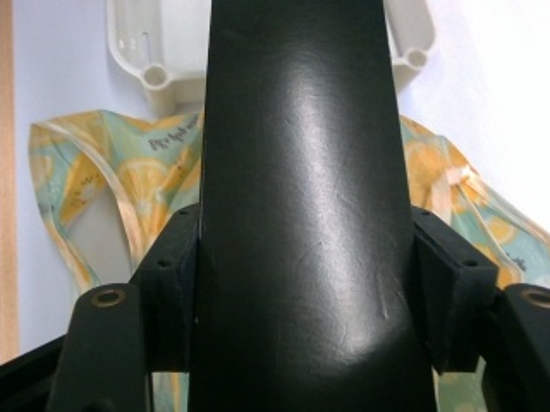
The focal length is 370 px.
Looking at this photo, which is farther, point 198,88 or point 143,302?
point 198,88

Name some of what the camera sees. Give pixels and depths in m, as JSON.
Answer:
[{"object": "box", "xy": [301, 172], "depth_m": 0.089}]

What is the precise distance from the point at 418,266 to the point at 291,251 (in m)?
0.028

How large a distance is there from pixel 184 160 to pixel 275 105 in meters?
0.105

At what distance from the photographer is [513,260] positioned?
21.2 cm

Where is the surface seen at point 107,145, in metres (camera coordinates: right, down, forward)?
(-0.088, -0.032, 0.193)

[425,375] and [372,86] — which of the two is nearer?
[425,375]

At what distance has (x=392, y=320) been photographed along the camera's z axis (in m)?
0.079

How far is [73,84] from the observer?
23.4 cm

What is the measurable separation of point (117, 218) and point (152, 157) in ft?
0.152

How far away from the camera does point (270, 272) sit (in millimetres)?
82

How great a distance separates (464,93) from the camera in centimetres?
28.2

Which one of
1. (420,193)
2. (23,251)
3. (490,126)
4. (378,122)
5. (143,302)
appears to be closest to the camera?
(143,302)

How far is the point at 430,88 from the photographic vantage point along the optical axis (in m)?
0.278

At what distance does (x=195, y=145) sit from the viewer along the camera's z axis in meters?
0.195

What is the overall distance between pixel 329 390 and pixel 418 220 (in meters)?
0.045

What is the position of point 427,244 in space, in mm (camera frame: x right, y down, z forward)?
(33, 8, 81)

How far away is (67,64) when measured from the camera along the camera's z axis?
23.7 cm
